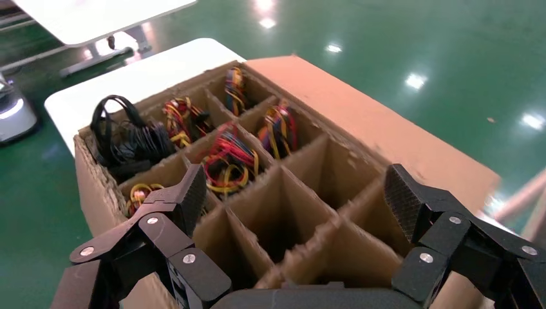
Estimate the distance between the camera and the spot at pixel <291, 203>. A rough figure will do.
Approx. 33 centimeters.
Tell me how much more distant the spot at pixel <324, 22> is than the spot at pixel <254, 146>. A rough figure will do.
Approx. 207 centimeters.
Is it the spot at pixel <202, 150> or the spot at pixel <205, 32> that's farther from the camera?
The spot at pixel <205, 32>.
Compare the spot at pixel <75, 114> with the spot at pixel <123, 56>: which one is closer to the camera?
The spot at pixel <75, 114>.
